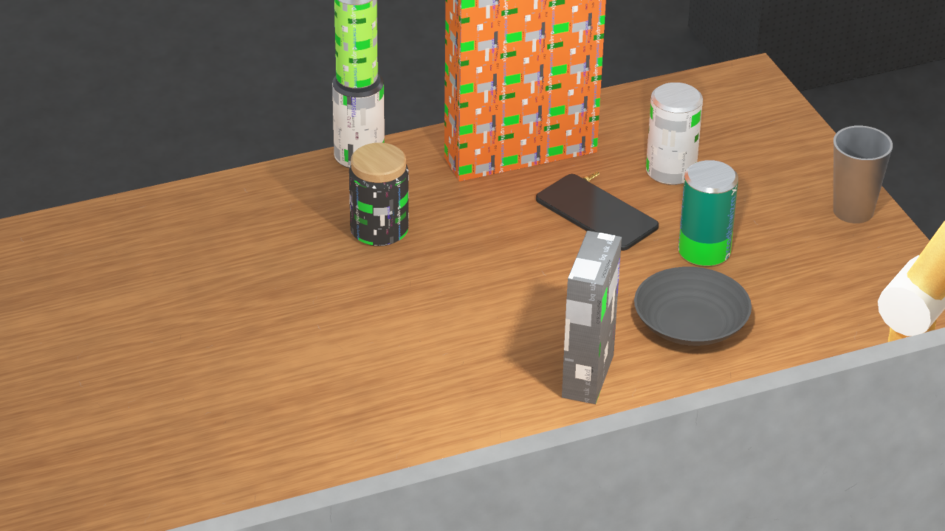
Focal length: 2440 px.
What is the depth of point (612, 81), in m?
4.795
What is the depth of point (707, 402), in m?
2.129
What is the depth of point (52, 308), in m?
2.953
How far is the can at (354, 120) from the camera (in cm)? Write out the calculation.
Actual size ~ 6.5 cm
Endpoints: (333, 121), (383, 120)
Size in the image = sqrt((383 - 333)**2 + (121 - 120)**2) = 50 px
Depth = focal length * actual size / size in the image = 2440 * 6.5 / 50 = 317.2 cm
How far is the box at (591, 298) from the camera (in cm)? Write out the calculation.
Actual size ~ 20.2 cm
Endpoints: (585, 402), (596, 232)
Size in the image = sqrt((596 - 585)**2 + (402 - 232)**2) = 170 px
Depth = focal length * actual size / size in the image = 2440 * 20.2 / 170 = 289.9 cm
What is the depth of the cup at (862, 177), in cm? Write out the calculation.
Actual size ~ 12.2 cm
Endpoints: (862, 222), (863, 126)
Size in the image = sqrt((863 - 862)**2 + (222 - 126)**2) = 96 px
Depth = focal length * actual size / size in the image = 2440 * 12.2 / 96 = 310.1 cm
